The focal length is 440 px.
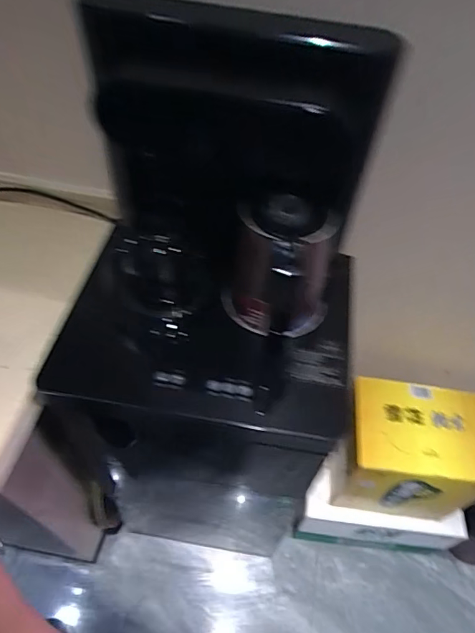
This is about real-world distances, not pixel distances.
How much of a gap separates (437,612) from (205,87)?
133.1 centimetres

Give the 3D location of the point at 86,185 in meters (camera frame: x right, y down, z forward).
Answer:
(-0.259, -0.223, 0.783)

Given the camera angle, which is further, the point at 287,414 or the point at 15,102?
the point at 15,102

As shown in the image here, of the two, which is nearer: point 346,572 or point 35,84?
point 35,84

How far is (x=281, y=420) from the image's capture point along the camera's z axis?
55.4cm

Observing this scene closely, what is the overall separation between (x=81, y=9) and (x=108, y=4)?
31 mm

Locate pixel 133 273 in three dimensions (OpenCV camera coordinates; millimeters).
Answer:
(-160, -65, 691)

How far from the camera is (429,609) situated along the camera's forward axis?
1103 millimetres

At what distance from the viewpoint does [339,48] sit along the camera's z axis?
1.589ft

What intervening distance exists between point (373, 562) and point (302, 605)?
0.23m

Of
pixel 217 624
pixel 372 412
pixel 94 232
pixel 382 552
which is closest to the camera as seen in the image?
pixel 94 232

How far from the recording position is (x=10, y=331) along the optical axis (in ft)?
2.15

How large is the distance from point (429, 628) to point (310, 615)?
0.31m

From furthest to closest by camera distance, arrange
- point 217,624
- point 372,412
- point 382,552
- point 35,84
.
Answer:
point 382,552
point 217,624
point 372,412
point 35,84

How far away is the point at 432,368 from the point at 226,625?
32.81 inches

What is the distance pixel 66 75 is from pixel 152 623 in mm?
1190

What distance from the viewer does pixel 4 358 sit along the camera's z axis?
624 mm

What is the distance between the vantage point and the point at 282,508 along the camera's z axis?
1.24 m

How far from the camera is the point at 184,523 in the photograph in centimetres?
126.7

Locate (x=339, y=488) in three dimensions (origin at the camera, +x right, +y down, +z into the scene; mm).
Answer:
(245, 414, 1018)

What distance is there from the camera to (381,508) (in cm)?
102.6

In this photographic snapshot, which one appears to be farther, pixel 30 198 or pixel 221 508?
pixel 221 508

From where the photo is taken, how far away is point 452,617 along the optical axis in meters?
1.09
